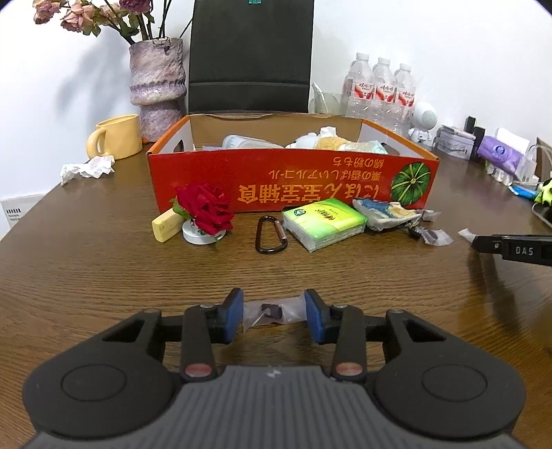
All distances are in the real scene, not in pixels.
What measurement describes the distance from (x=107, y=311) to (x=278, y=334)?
4.98 inches

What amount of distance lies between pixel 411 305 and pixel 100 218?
0.332 m

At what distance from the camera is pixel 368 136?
431 millimetres

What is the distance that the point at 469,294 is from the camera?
7.03 inches

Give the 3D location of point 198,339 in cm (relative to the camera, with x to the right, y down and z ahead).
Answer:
(-2.4, 3.4, 7.4)

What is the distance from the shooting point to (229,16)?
0.387m

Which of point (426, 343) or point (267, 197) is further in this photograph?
point (267, 197)

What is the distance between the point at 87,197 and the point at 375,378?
1.301 ft

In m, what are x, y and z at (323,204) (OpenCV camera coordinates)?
(0.049, -0.027, 0.256)

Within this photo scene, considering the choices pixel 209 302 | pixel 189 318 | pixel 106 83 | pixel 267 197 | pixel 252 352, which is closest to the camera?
pixel 189 318

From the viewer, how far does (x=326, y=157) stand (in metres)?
0.242

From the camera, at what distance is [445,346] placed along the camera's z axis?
0.061 m

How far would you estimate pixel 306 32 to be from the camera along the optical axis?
40.5cm

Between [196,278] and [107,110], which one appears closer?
[196,278]

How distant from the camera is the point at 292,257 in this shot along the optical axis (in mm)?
217

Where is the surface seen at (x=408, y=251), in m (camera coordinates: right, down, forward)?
(0.131, 0.019, 0.228)

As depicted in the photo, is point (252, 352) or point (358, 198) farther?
point (358, 198)

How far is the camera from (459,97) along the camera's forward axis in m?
0.580

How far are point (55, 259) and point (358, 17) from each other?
0.776m

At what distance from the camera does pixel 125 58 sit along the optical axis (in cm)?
48.0

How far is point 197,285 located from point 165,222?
0.071m

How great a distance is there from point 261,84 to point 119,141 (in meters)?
0.308

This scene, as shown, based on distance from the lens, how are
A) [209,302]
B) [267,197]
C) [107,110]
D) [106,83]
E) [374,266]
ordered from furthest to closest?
[107,110] → [106,83] → [267,197] → [374,266] → [209,302]
